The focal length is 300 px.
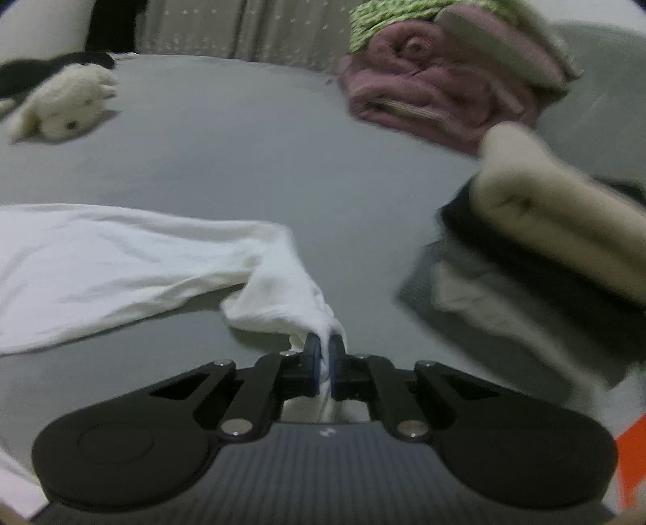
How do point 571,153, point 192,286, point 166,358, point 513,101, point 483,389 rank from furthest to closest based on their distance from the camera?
point 513,101 > point 571,153 > point 192,286 > point 166,358 > point 483,389

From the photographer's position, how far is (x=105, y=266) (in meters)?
0.181

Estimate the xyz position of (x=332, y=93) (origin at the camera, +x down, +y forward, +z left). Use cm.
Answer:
(-53.1, 80.7, -1.9)

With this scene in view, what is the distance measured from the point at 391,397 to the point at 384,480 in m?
0.029

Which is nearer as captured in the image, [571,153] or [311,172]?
[311,172]

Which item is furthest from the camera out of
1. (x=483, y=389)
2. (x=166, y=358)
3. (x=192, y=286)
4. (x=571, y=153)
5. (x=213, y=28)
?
(x=213, y=28)

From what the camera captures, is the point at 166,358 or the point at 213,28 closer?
the point at 166,358

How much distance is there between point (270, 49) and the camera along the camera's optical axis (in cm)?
167.2

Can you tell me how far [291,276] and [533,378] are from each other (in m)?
0.219

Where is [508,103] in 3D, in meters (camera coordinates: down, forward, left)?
(-0.421, 0.578, -0.466)

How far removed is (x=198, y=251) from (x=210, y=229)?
2.1cm

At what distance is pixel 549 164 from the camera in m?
0.148

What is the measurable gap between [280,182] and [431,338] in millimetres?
234

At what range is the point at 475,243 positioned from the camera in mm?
187

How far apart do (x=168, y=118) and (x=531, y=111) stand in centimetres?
85.6

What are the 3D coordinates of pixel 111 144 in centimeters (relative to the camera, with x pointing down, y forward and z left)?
(-17.5, 31.7, 30.2)

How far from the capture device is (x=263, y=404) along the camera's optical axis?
0.213 feet

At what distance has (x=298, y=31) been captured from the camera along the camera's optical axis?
63.33 inches

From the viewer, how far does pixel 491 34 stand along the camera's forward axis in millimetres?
455

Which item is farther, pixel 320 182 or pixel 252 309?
pixel 320 182

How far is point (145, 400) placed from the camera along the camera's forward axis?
0.058 meters

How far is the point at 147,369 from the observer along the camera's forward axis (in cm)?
14.9

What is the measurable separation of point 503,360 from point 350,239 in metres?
0.182
